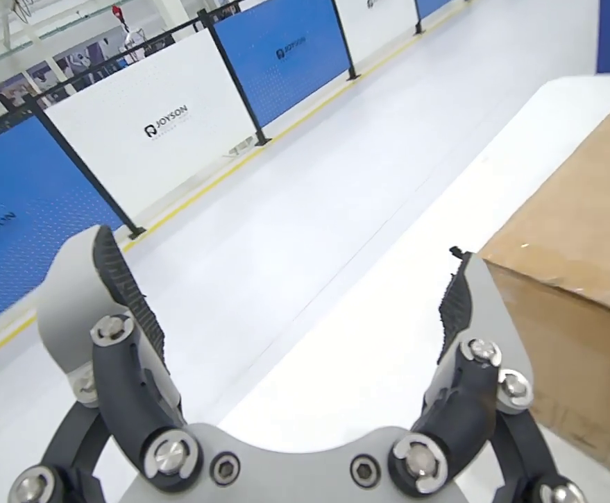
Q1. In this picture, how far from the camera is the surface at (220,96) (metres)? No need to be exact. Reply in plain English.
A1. About 2.7 metres.

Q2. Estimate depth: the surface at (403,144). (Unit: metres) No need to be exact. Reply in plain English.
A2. Looks like 2.1 metres.

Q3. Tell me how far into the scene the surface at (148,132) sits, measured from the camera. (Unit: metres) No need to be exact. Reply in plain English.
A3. That's 2.5 metres.

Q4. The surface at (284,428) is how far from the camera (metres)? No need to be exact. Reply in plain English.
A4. The surface at (284,428) sits about 0.3 metres away.

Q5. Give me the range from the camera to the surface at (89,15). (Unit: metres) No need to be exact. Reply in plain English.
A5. I'd say 6.5 metres.

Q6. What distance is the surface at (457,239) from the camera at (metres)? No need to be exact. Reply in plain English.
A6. About 0.5 metres.

